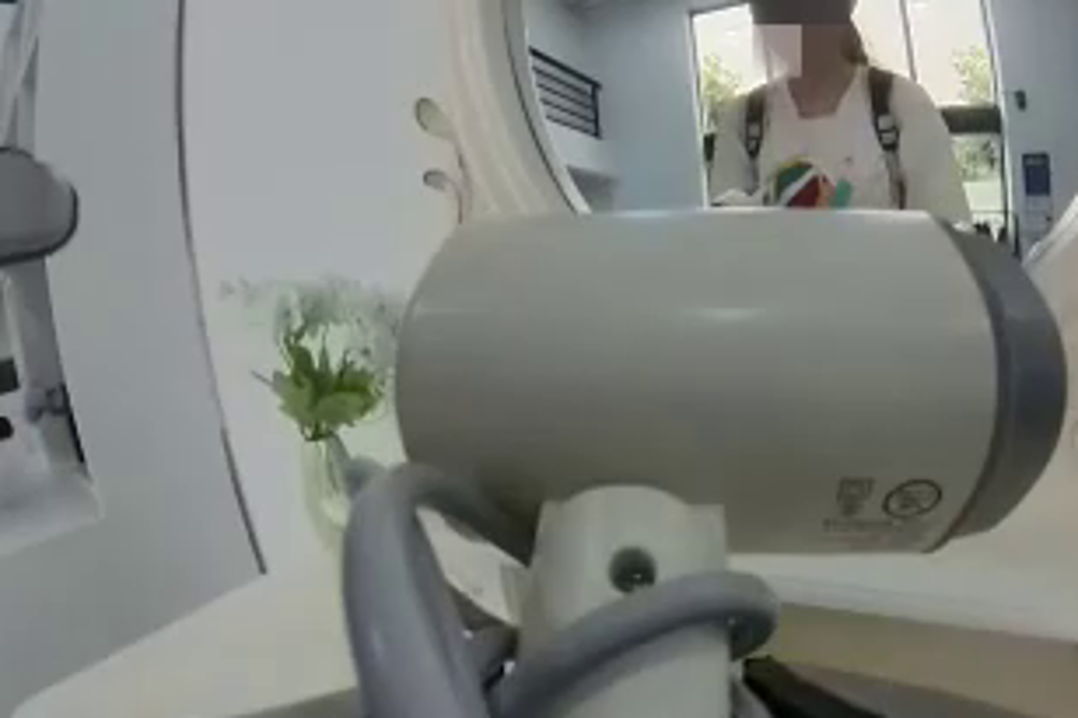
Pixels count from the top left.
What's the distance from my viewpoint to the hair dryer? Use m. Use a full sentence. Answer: Looking through the camera, the hair dryer is about 0.092 m away.
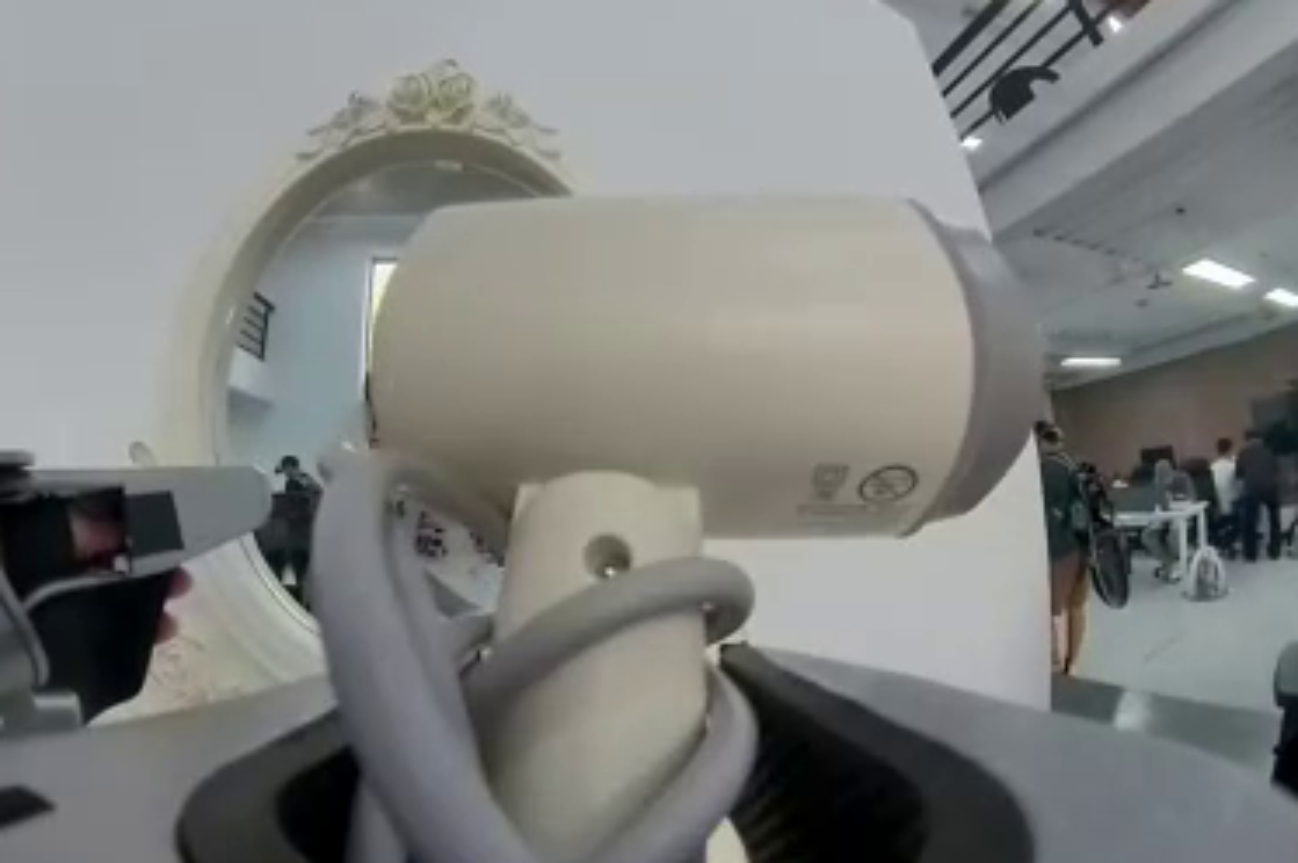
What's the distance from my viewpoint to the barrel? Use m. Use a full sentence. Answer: Looking through the camera, the barrel is about 0.092 m away.
